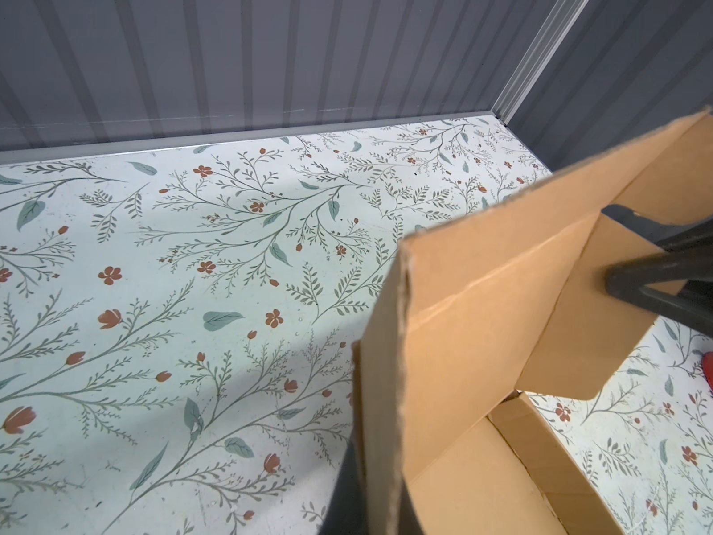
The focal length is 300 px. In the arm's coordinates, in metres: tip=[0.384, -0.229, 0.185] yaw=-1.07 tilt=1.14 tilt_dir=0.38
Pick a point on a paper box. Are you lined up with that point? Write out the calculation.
Paper box: at (497, 316)
Spot straight below the gripper: (306, 484)
Offset right in the picture ≈ 0.070 m
Offset up in the picture ≈ 0.055 m
Picture right, in the arm's axes = (cos(yaw), sin(yaw)) = (cos(-1.07), sin(-1.07)) = (0.480, -0.877)
Picture up, in the arm's axes = (-sin(yaw), cos(yaw)) = (0.877, 0.480)
Move = offset right * picture right + offset up * picture up = 0.070 * (0.480, -0.877) + 0.055 * (0.877, 0.480) = (0.082, -0.035) m
New position = tip + move = (0.384, -0.229) + (0.082, -0.035) = (0.466, -0.264) m
Distance to move = sqrt(0.082^2 + (-0.035)^2) = 0.089 m
Lined up (within 0.02 m)? 0.089 >= 0.02, so no
